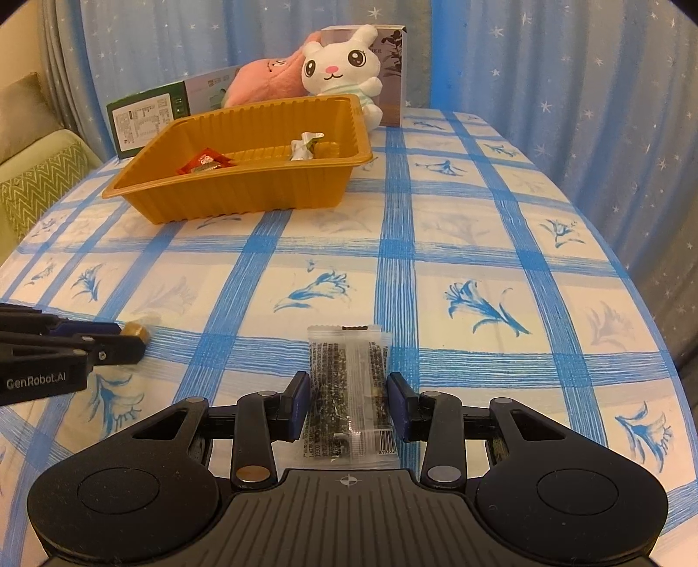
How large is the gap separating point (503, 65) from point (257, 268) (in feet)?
2.226

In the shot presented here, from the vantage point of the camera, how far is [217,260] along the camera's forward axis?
0.258m

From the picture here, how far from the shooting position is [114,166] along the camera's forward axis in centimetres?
47.1

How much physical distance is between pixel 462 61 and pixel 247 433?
784 mm

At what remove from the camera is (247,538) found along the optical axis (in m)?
0.040

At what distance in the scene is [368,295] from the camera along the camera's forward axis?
225 mm

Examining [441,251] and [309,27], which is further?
[309,27]

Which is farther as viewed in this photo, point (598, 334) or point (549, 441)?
point (598, 334)

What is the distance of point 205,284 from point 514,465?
9.43 inches

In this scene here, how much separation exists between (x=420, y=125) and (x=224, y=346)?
1.655ft

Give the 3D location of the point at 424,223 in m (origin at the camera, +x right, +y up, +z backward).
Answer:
(0.069, 0.071, -0.285)

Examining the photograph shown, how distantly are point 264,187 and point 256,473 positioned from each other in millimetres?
263

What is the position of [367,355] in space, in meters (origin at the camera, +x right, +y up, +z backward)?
(0.009, -0.024, -0.148)

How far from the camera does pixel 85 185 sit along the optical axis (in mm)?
426

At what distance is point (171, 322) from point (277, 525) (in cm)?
20.6

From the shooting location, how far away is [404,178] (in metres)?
0.347

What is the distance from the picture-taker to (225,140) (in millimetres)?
393

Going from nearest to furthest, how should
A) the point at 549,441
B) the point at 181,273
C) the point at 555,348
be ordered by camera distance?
the point at 549,441, the point at 555,348, the point at 181,273

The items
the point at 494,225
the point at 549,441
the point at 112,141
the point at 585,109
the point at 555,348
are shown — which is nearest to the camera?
the point at 549,441

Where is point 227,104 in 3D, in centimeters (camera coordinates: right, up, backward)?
(-20.3, 33.0, -44.5)

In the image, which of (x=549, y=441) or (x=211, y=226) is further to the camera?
(x=211, y=226)

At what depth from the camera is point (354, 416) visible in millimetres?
129

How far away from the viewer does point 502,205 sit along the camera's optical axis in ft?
1.008
